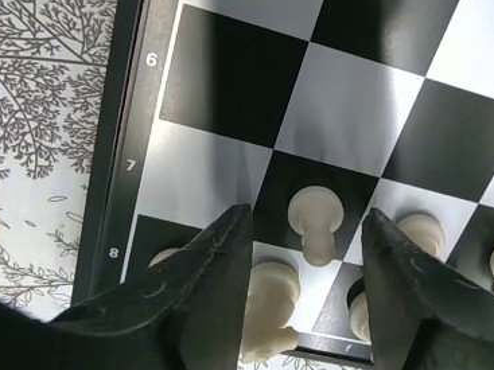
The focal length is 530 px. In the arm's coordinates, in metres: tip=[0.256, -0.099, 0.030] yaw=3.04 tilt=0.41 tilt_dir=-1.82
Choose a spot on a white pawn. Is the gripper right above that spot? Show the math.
White pawn: pixel (316, 213)
Where the gripper would land: (304, 218)
Offset right in the image ≈ 0.004 m
Offset up in the image ≈ 0.004 m
Image right, in the arm's axes = (cos(yaw), sin(yaw)) = (cos(3.04), sin(3.04)) = (-0.995, 0.101)
Image up, in the arm's axes = (-sin(yaw), cos(yaw)) = (-0.101, -0.995)
Move = offset right × image right + offset up × image up = 0.004 × (-0.995, 0.101) + 0.004 × (-0.101, -0.995) = (-0.004, -0.004) m
New position = tip + move = (0.256, -0.099) + (-0.004, -0.004) = (0.252, -0.103) m
Length of the move = √((-0.004)² + (-0.004)²) = 0.006 m
Lined up (within 0.02 m)? 0.006 < 0.02, so yes
